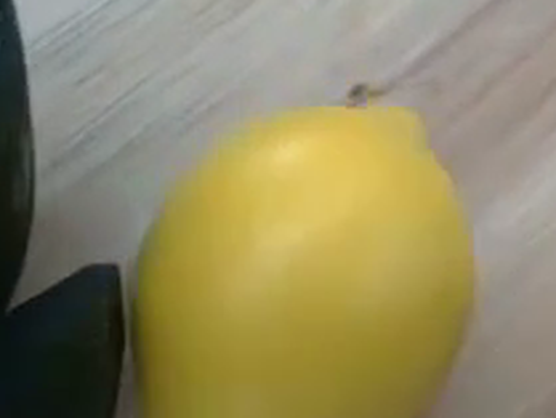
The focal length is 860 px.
1. Roughly how far is pixel (59, 27) from pixel (115, 150) in the actual scene, in meters? Number only.
0.032
2. Roughly how far is pixel (544, 54) from pixel (480, 296) in the actual scene, in meters? Number only.
0.052
3. Roughly how far is pixel (142, 62) from pixel (360, 403) in the actual scene, in meters? Number only.
0.085
